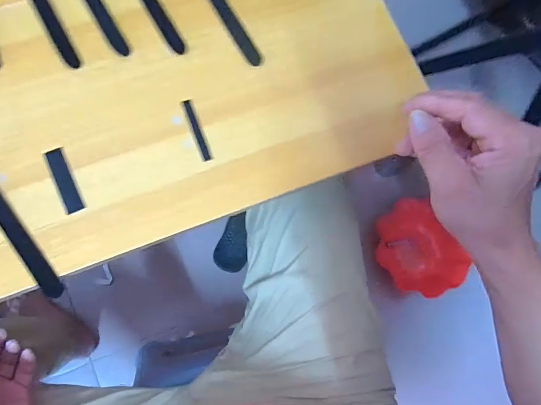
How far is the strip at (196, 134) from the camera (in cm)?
38.9
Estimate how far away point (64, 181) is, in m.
0.369
